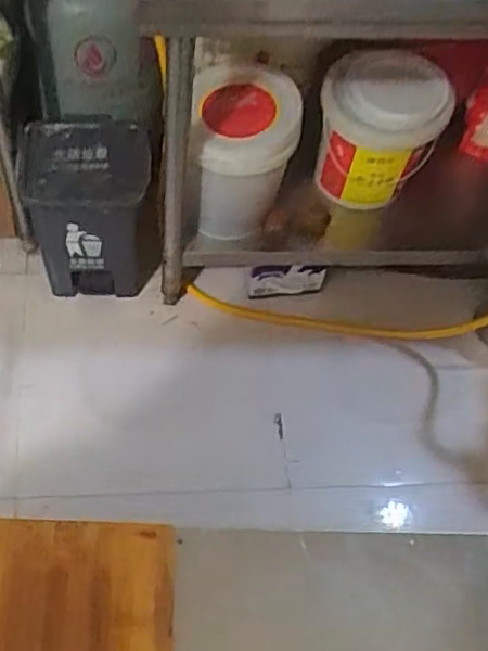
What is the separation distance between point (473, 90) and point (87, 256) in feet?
3.085

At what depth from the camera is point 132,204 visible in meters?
1.420

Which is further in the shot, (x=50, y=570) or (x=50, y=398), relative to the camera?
(x=50, y=398)

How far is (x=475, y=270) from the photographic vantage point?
1656 mm

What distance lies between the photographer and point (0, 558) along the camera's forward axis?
549 mm

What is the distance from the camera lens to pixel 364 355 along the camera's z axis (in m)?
1.615

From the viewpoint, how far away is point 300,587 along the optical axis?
0.591 m

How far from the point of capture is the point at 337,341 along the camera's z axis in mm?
1652

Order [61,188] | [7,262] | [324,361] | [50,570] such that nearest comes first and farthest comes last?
[50,570]
[61,188]
[324,361]
[7,262]

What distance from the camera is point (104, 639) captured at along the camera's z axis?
52.1cm

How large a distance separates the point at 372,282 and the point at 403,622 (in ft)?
3.922

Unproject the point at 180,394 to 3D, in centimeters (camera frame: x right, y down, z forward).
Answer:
(-15.1, 16.5, 161.1)

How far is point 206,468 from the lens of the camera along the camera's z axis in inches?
60.11

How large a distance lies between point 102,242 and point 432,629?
1.153 meters

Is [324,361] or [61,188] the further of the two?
[324,361]

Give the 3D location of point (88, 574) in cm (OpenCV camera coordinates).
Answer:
(-13.5, 21.6, 55.6)

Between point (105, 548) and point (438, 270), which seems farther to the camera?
point (438, 270)

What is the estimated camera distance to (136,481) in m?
1.501

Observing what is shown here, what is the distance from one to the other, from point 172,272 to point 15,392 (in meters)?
0.479

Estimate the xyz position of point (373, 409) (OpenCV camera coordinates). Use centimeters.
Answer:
(28.5, 19.4, 156.4)

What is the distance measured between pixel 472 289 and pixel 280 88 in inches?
24.70

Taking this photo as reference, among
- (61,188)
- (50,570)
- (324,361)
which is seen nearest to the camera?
(50,570)

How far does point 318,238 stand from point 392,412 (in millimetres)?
423
